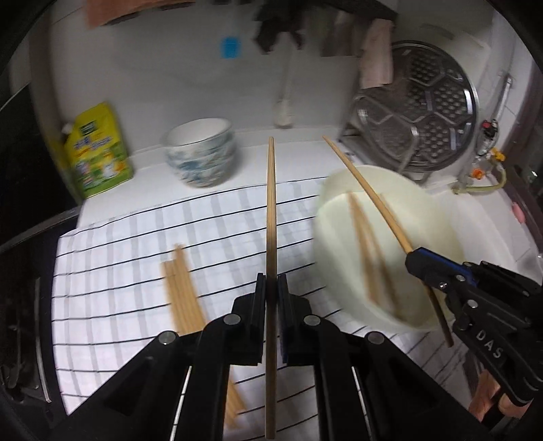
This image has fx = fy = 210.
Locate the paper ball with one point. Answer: I don't see a paper ball.
Give the pixel coordinates of a cream bowl. Answer: column 437, row 237
Which sits closer to the camera, the point at column 116, row 348 or the point at column 192, row 64, in this frame? Answer: Between the point at column 116, row 348 and the point at column 192, row 64, the one that comes first in depth is the point at column 116, row 348.
Locate a wooden chopstick with one point. Answer: column 270, row 210
Give a pixel on the checked cloth, and its distance along the optical axis in centimetres. Answer: column 129, row 258, 25 cm
Roughly how far is the metal steamer rack at pixel column 420, row 109 from the point at column 218, row 137 in the actual scene? No need to be exact. Answer: Straight-line distance, the metal steamer rack at pixel column 420, row 109 to the point at column 218, row 137: 40 cm.
